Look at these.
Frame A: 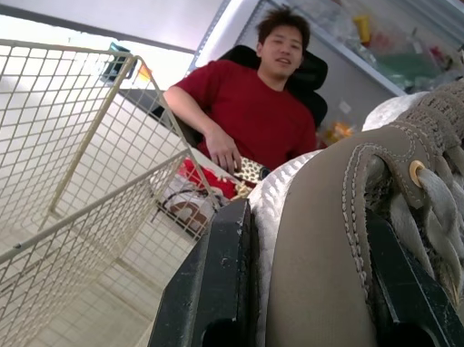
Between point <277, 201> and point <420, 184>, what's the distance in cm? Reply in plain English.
The 3D distance between point <277, 201> and point <420, 184> comes to 3.7 cm.
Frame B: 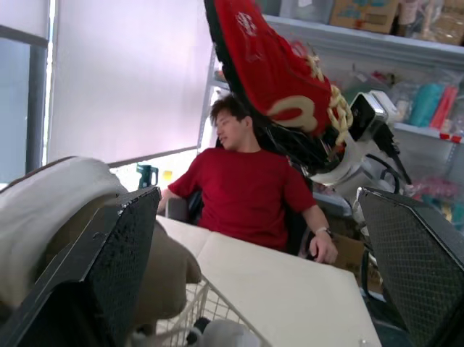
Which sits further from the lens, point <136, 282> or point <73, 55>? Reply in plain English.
Comparing point <136, 282> and point <73, 55>, the more distant object is point <73, 55>.
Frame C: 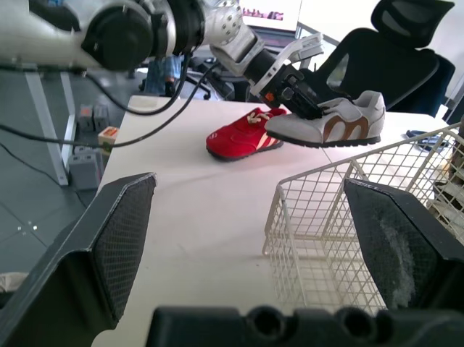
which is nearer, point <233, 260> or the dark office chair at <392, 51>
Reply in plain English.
Out of point <233, 260> and the dark office chair at <392, 51>, closest to the camera is point <233, 260>.
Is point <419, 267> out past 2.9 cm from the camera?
yes
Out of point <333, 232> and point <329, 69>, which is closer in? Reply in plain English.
Of the two, point <333, 232> and point <329, 69>, the one nearest the camera is point <333, 232>.
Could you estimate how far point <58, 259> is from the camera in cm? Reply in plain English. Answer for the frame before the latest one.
Relative to the camera, point <58, 259> sits at a depth of 6.2 cm.
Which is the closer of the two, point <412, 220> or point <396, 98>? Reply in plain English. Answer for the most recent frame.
Between point <412, 220> and point <396, 98>, the one more in the foreground is point <412, 220>.
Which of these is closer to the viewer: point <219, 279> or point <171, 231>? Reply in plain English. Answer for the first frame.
Of point <219, 279> and point <171, 231>, the lower depth value goes to point <219, 279>.
